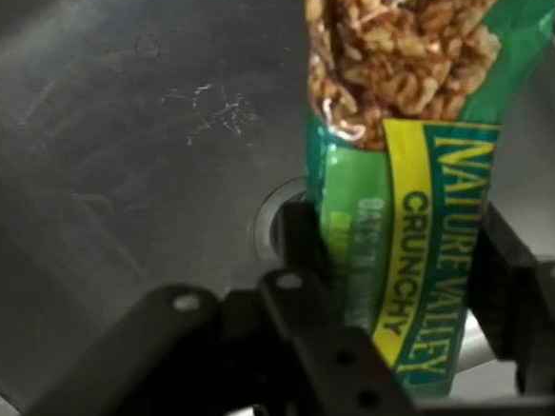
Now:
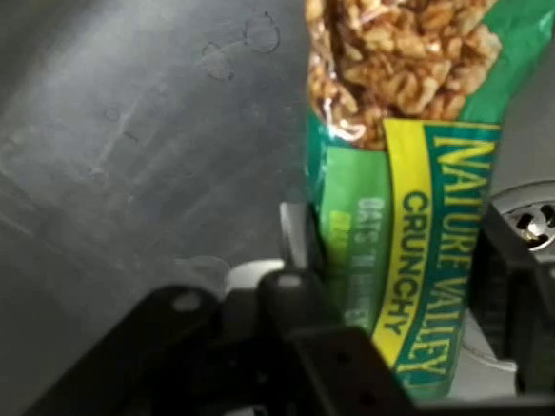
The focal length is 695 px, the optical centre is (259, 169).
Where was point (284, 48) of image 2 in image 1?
[163, 59]
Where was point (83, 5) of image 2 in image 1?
[26, 9]
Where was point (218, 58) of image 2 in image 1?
[118, 59]
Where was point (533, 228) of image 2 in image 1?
hidden
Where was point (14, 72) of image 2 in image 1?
out of view
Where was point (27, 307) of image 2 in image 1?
out of view
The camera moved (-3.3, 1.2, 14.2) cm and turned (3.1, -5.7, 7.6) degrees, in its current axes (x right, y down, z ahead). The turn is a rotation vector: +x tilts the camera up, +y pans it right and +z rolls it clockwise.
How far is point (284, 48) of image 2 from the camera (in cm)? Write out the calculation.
Same point in image 1: (163, 59)
Lens distortion: small
Corrected for the turn = (163, 59) rotated by (-3.1, 5.7, -7.6) degrees = (222, 107)
Disparity in x = 222 - 284 = -62 px
Pixels from centre = 222 - 259 = -37 px
Depth = (focal length * move right - pixels from centre * move ahead) / disparity = (695 * (-3.3) - (-37) * 14.2) / (-62) = (-2293.5 - (-525.4)) / (-62) = -1768.1 / (-62) = 28.5 cm
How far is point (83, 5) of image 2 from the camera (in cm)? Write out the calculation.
Same point in image 1: (26, 9)
Lens distortion: small
Corrected for the turn = (26, 9) rotated by (-3.1, 5.7, -7.6) degrees = (87, 78)
Disparity in y = 78 - 5 = 73 px
Pixels from centre = 78 - 169 = -91 px
Depth = (focal length * move down - pixels from centre * move ahead) / disparity = (695 * 1.2 - (-91) * 14.2) / 73 = (834 - (-1292.2)) / 73 = 2126.2 / 73 = 29.1 cm
